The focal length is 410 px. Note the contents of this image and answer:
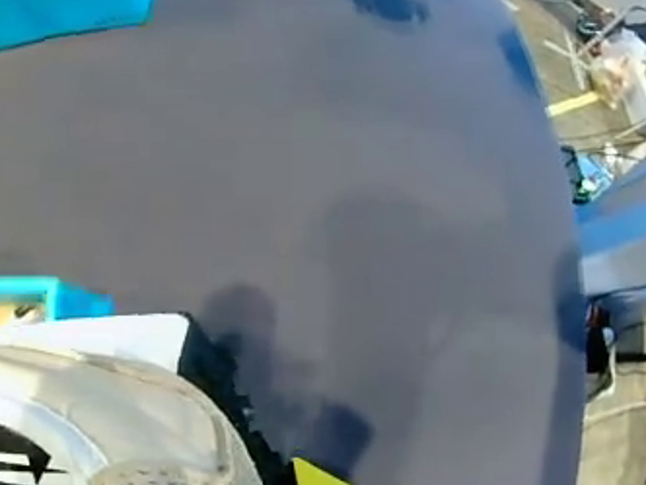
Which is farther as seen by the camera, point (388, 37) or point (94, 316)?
point (388, 37)

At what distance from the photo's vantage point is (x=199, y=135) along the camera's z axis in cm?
47.1

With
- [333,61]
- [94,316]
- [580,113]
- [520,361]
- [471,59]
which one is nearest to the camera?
[94,316]

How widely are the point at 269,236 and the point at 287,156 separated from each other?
102mm

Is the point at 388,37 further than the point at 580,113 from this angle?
No

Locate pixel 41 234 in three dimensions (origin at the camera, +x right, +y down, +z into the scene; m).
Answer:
(-0.327, -0.020, 0.403)

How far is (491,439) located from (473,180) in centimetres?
33.7

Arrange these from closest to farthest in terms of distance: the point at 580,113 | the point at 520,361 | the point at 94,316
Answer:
the point at 94,316 < the point at 520,361 < the point at 580,113

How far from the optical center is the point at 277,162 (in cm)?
48.1

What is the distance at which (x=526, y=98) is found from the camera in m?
0.60

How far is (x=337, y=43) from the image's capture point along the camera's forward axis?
549 millimetres

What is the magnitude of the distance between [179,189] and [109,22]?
11.88 inches

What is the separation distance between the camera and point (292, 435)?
1.329 feet

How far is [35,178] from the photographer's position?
0.42m

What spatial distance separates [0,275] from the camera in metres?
0.38

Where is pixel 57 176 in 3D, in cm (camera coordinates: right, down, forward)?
(-31.8, -9.3, 42.5)

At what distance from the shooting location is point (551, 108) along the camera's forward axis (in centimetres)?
168.1

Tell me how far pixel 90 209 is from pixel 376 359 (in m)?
0.37

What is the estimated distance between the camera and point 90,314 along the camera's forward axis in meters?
0.35

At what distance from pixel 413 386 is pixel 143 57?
54.7 centimetres

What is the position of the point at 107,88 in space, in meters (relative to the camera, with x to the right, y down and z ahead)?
(-0.273, -0.215, 0.467)

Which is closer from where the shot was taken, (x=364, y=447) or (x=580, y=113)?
(x=364, y=447)

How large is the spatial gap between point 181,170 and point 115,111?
0.423 feet
